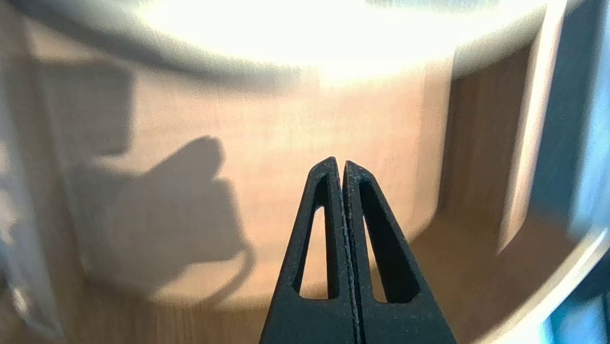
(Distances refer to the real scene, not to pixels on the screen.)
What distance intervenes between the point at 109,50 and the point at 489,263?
250 mm

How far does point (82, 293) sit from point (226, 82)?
0.453 ft

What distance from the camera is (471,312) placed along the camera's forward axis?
0.236 m

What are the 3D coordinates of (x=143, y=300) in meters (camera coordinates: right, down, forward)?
(-0.094, 0.075, 0.243)

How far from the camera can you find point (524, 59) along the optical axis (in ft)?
0.808

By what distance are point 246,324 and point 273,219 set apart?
0.222 ft

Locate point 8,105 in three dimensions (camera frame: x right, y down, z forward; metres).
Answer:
(-0.121, -0.027, 0.172)

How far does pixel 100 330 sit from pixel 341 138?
0.176 m

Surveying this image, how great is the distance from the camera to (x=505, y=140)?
0.870 ft

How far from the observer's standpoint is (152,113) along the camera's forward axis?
0.237 meters

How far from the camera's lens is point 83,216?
0.238 m

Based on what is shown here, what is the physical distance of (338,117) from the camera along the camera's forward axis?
0.897 feet

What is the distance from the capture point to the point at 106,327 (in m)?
0.206

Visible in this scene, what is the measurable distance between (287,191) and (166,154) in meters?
0.079

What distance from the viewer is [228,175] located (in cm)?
26.0

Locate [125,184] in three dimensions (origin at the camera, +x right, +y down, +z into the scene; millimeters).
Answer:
(-103, 7, 242)

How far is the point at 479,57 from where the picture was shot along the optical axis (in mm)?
277

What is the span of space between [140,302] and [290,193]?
0.111 meters
